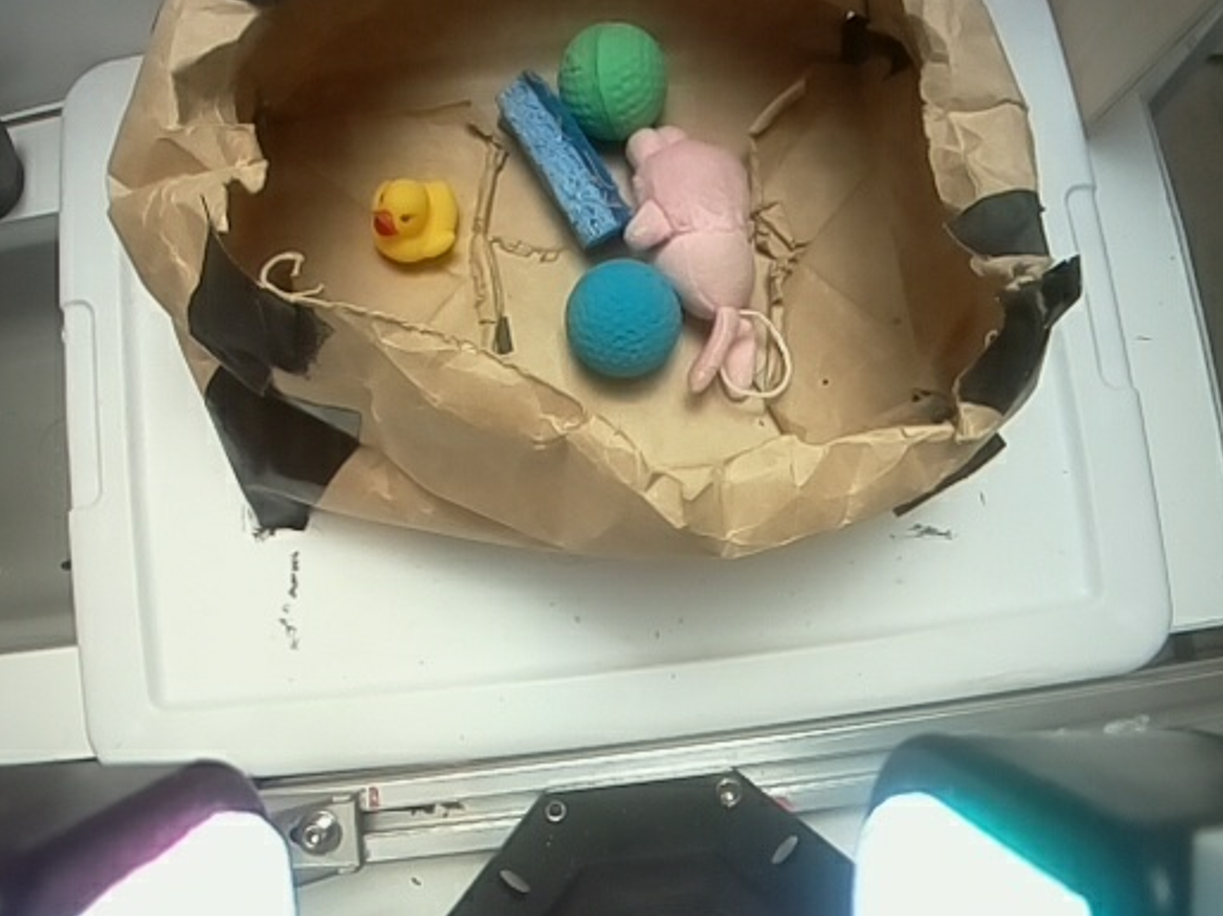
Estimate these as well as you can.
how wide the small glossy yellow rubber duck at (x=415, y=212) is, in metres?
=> 0.028 m
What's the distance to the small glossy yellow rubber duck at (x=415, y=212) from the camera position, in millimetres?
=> 262 mm
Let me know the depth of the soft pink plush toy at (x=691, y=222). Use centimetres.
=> 24.3 cm
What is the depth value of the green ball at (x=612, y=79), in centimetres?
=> 25.0 cm
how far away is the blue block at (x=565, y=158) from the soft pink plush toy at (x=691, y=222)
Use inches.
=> 2.0 in
